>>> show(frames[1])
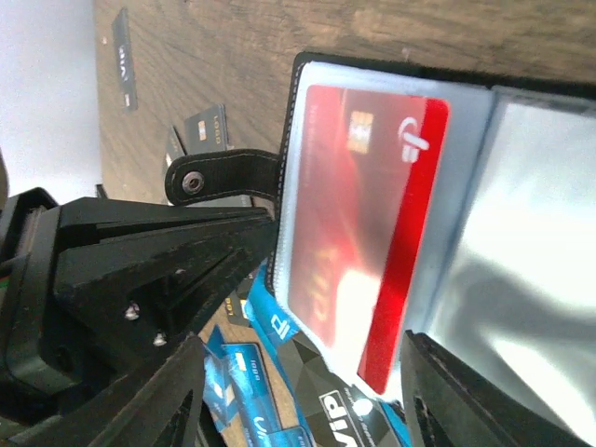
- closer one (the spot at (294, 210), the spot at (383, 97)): The spot at (383, 97)
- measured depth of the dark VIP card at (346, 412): 14.4 cm
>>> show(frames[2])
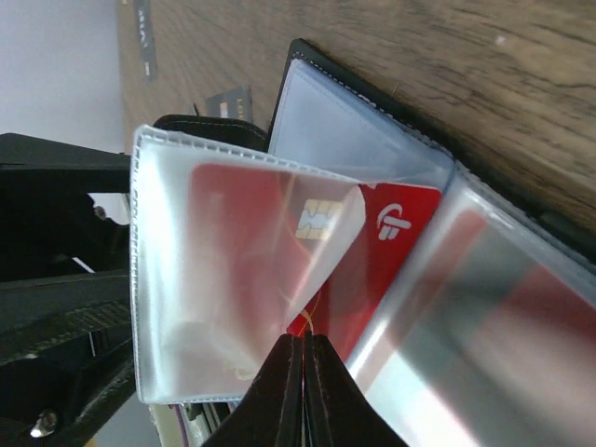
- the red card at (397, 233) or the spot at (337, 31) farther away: The spot at (337, 31)
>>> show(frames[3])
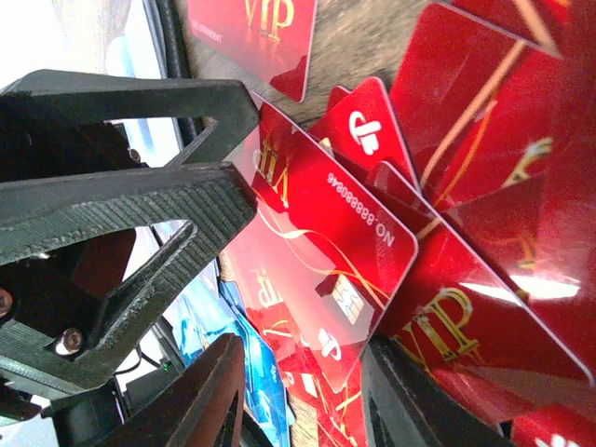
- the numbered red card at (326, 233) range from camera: 10.3 cm
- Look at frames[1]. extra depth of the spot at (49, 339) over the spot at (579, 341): 3.2 cm
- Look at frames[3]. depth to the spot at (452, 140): 6.5 cm
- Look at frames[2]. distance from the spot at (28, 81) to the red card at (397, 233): 55.3 cm
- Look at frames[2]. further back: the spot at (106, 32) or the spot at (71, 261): The spot at (106, 32)
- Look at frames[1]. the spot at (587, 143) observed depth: 6.4 cm
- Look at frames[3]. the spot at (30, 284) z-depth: 9.1 cm
